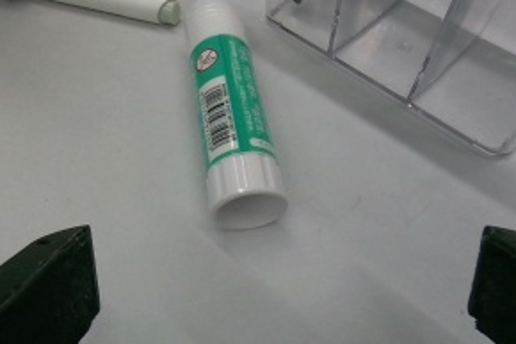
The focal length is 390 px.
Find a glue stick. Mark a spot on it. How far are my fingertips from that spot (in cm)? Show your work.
Where the fingertips would meet: at (277, 234), depth ≈ 11.2 cm
Glue stick: at (235, 132), depth ≈ 12.6 cm
Forward = object depth − fingertip depth = 12.6 − 11.2 = 1.4 cm
Right of the fingertips ≈ -1.2 cm
Down from the fingertips ≈ -3.2 cm
Distance = √(forward² + right² + down²) = √(1.4² + (-1.2)² + (-3.2)²) = 3.7 cm
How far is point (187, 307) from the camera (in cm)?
12.4
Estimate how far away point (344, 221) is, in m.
0.137
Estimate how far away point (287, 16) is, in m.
0.191
